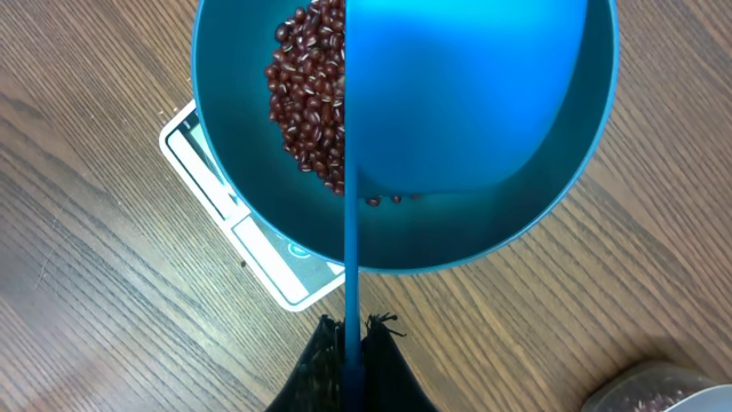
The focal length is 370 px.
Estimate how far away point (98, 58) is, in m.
0.256
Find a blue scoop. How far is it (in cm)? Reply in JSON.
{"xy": [461, 64], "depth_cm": 16.3}
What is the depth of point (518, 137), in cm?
16.7
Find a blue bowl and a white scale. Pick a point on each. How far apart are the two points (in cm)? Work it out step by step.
Blue bowl: pixel (436, 232), depth ~ 18.1 cm
White scale: pixel (299, 278), depth ~ 24.5 cm
Difference in the image plane ~ 8.5 cm
Depth difference = 24.5 - 18.1 = 6.4 cm
Distance = sqrt(difference in the image plane**2 + depth difference**2) = sqrt(8.5**2 + 6.4**2) = 10.6 cm
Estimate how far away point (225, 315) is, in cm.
27.0
